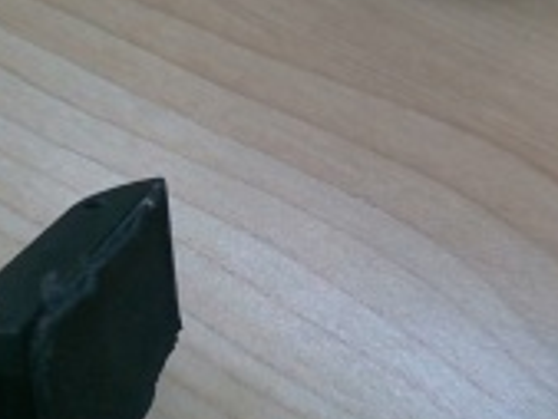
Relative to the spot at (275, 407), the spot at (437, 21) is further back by 0.034 m.
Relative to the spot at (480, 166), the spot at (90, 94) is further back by 0.021 m.
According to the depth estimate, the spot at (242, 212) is 0.144 m from the camera.
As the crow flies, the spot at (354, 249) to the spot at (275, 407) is 0.032 m.
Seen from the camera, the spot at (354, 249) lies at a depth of 0.137 m.
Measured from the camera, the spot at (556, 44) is 0.153 m away.
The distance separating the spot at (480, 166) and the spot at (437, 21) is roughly 0.039 m.
